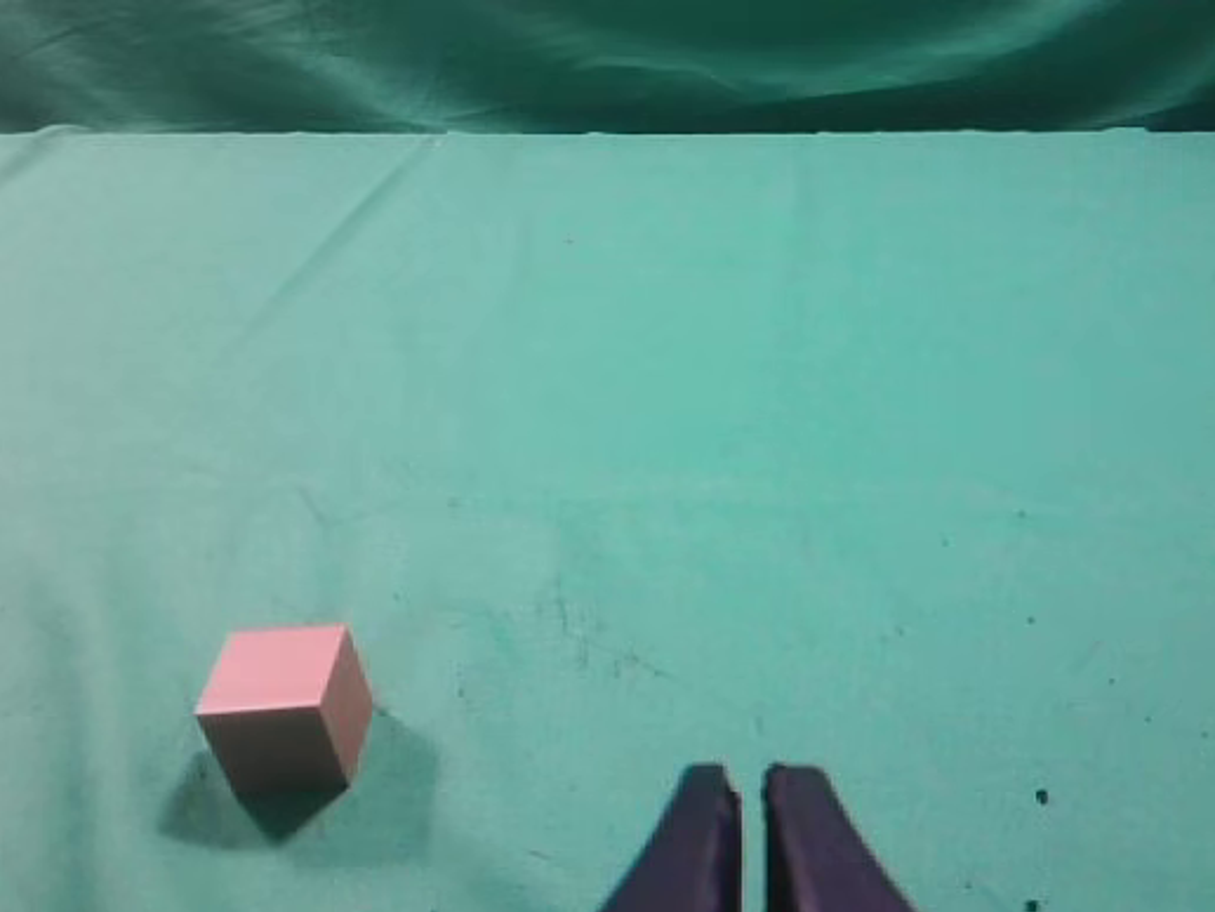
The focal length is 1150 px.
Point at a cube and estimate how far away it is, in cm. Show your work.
Pixel: (286, 705)
Opposite edges: (196, 716), (372, 703)
Size in pixels = √((372 − 196)² + (716 − 703)²) = 176 px
Physical size ≈ 4.4 cm
Depth = focal length × physical size ÷ size in pixels = 1150 × 4.4 ÷ 176 = 28.8 cm
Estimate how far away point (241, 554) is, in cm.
37.9
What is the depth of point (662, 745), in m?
0.303
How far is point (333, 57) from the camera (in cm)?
67.9
